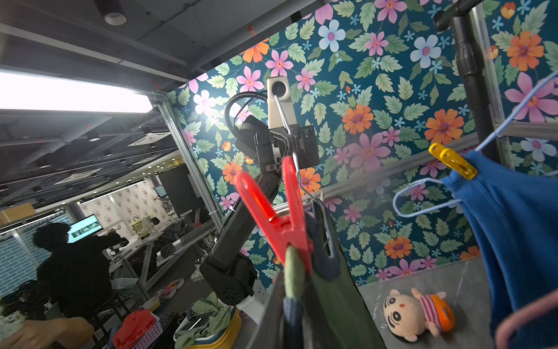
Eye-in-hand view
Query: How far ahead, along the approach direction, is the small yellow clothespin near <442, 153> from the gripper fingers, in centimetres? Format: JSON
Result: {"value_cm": 12.8}
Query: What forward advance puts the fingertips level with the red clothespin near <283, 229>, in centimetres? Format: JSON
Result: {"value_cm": 1.0}
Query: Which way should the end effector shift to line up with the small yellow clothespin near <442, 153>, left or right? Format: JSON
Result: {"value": "right"}
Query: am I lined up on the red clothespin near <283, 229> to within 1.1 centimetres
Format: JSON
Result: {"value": false}
